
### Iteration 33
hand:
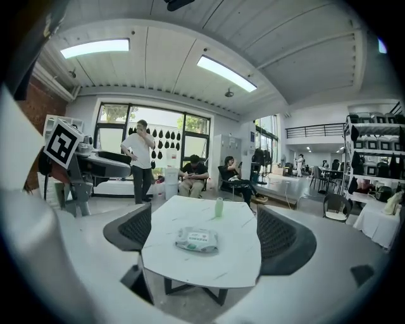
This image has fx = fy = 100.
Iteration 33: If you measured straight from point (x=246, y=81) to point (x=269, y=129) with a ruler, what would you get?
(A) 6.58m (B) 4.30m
B

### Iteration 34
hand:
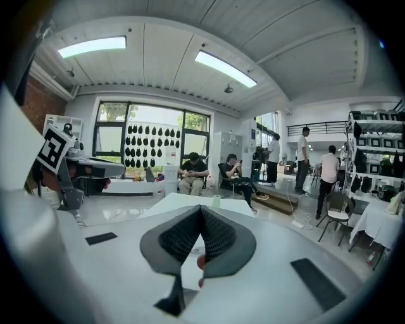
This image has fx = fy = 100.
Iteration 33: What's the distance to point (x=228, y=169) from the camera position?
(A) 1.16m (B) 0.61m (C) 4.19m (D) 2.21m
D
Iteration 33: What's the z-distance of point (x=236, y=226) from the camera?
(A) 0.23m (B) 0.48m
B
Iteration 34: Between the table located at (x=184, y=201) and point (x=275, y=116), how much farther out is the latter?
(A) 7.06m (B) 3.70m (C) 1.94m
B
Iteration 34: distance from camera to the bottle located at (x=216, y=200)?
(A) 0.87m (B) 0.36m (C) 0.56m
C
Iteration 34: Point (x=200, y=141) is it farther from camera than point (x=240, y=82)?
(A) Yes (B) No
A
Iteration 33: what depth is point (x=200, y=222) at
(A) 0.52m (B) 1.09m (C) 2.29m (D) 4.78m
A
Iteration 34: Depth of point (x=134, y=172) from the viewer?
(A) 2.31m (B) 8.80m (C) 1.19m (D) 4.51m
A
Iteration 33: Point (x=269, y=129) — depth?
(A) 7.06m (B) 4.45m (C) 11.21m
B
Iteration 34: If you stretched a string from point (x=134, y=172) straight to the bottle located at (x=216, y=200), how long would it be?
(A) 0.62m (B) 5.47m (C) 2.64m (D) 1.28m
C
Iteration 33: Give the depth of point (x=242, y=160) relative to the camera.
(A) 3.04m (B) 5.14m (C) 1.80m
A
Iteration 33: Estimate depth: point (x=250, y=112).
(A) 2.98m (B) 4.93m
A
